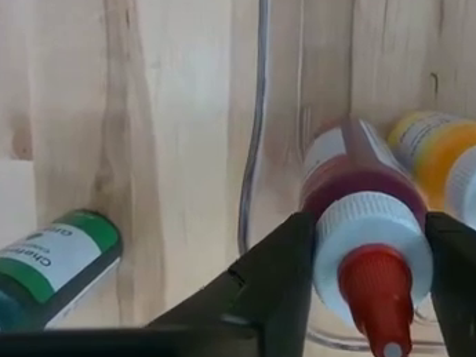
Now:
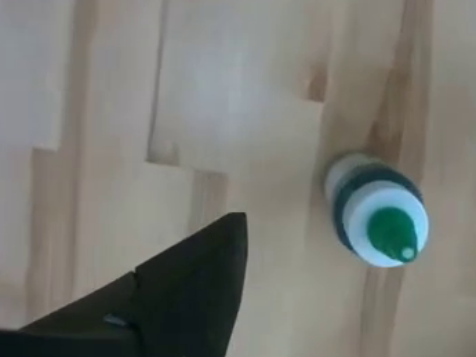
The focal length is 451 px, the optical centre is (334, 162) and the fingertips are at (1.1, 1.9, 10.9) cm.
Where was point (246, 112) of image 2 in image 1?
out of view
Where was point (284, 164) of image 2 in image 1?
[2, 230]
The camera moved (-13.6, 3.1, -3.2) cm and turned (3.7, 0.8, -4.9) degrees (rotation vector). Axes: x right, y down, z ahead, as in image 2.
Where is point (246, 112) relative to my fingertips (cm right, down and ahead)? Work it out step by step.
Same point in image 1: out of view, so can't triangulate
Depth by eye ~ 23.4 cm
Right of the camera = (x - centre x) * depth / focal length = (246 - 334) * 23.4 / 451 = -4.6 cm
Down from the camera = (y - centre y) * depth / focal length = (112 - 162) * 23.4 / 451 = -2.6 cm
From the fingertips = (right, down, depth) - fingertips = (-4.6, -2.6, 23.4) - (1.1, 1.9, 10.9) = (-5.7, -4.5, 12.5) cm
Between the fingers? no
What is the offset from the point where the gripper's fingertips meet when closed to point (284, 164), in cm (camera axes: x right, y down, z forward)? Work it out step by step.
Same point in image 1: (2, 230)
Lens distortion: small
With the camera's turn undone = (2, 230) rotated by (-3.7, -0.8, 4.9) degrees = (-17, 231)
Parallax in x = -17 - 284 = -301 px
Pixels from centre = -17 - 334 = -351 px
Depth = (focal length * move right - pixels from centre * move ahead) / parallax = (451 * (-13.6) - (-351) * (-3.2)) / (-301) = (-6133.6 - 1123.2) / (-301) = -7256.8 / (-301) = 24.1 cm
Right of the camera = (x - centre x) * depth / focal length = (284 - 334) * 24.1 / 451 = -2.7 cm
Down from the camera = (y - centre y) * depth / focal length = (164 - 162) * 24.1 / 451 = 0.1 cm
From the fingertips = (right, down, depth) - fingertips = (-2.7, 0.1, 24.1) - (1.1, 1.9, 10.9) = (-3.8, -1.8, 13.2) cm
Between the fingers? no
